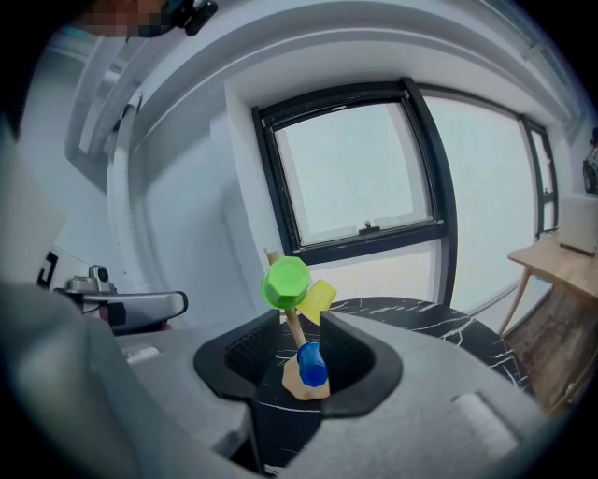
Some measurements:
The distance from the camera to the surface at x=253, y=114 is 615mm.
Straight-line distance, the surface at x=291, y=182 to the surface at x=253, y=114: 458mm.
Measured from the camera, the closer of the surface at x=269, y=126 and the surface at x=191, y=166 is the surface at x=191, y=166.
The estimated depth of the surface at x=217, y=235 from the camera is 512mm.
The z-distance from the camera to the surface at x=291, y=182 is 768mm.
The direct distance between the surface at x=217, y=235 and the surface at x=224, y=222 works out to 68mm.
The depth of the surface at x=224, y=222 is 493mm.
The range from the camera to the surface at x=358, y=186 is 711mm.
